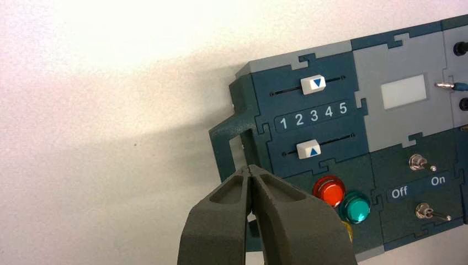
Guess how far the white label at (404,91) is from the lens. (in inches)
9.3 in
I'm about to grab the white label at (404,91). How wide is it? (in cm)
2.6 cm
